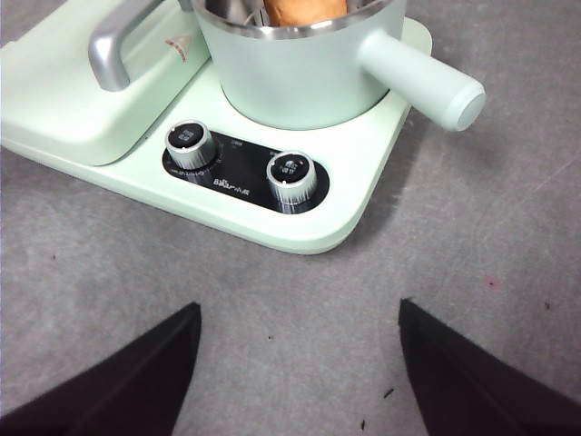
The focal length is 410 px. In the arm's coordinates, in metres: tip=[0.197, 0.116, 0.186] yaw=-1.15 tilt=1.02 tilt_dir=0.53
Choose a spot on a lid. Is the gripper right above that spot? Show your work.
Lid: at (57, 111)
Going straight down, the gripper lands at: (343, 424)
Error right in the image ~ -0.195 m
Error up in the image ~ 0.200 m
Image right, in the arm's axes = (cos(yaw), sin(yaw)) = (cos(-1.15), sin(-1.15)) = (0.408, -0.913)
Image up, in the arm's axes = (-sin(yaw), cos(yaw)) = (0.913, 0.408)
Move = error right * image right + error up * image up = -0.195 * (0.408, -0.913) + 0.200 * (0.913, 0.408) = (0.103, 0.260) m
New position = tip + move = (0.197, 0.116) + (0.103, 0.260) = (0.300, 0.376) m
Length of the move = sqrt(0.103**2 + 0.260**2) = 0.280 m
Lined up (within 0.02 m)? 0.280 >= 0.02, so no
